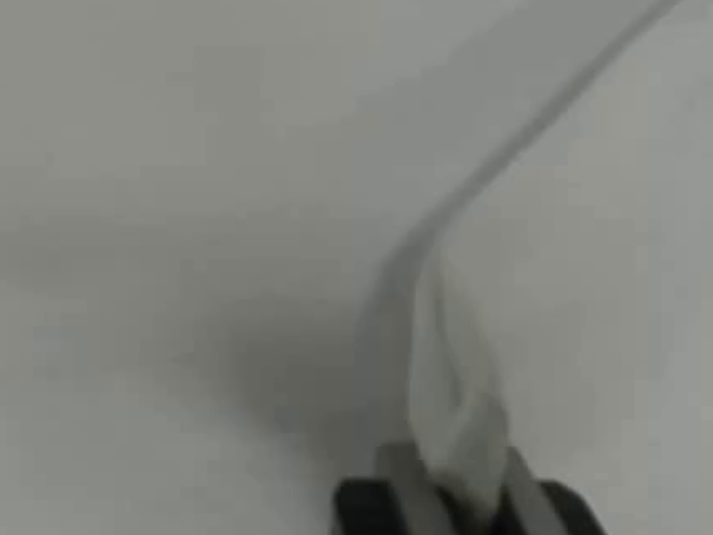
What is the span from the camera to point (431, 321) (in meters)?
0.176

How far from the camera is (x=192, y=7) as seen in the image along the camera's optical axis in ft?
0.525

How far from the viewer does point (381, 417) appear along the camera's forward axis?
0.183m

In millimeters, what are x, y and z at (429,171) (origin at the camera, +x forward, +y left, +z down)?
(175, -10, -13)

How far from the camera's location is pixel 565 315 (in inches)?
7.14

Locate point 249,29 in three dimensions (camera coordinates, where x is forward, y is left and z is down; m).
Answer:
(0.163, 0.014, -0.031)

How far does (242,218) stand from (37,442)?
0.043m

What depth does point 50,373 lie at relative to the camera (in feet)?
0.550

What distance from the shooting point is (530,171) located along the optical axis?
0.175m

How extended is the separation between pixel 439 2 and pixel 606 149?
1.21 inches

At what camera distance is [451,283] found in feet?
0.576

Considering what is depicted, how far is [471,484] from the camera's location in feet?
0.526

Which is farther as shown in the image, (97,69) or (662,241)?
(662,241)

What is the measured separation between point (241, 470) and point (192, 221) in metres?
0.039

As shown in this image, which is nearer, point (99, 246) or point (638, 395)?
point (99, 246)

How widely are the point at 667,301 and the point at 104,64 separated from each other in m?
0.088

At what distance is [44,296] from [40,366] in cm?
1.0

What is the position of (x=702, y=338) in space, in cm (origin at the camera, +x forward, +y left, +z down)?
(18.9, -5.1, 1.1)

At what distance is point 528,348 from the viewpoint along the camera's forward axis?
0.181m
